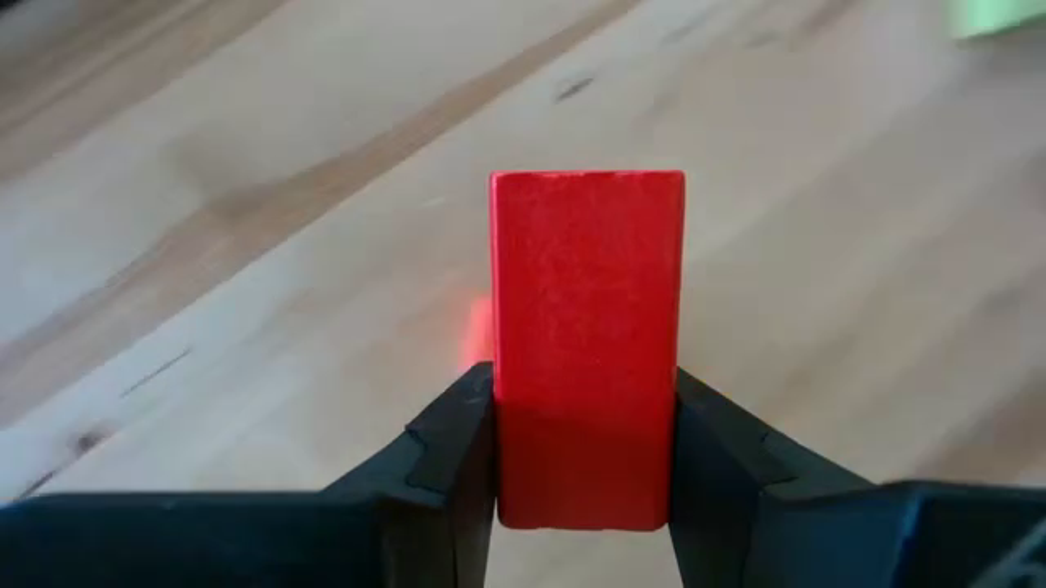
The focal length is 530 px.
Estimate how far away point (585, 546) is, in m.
0.207
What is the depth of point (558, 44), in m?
0.178
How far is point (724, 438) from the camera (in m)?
0.072
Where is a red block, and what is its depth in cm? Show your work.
Pixel: (585, 226)
Edges: (587, 172), (587, 528)
Size in the image = 528 - 172 = 356 px
Actual size ≈ 5.7 cm
Depth = focal length * actual size / size in the image = 530 * 5.7 / 356 = 8.5 cm
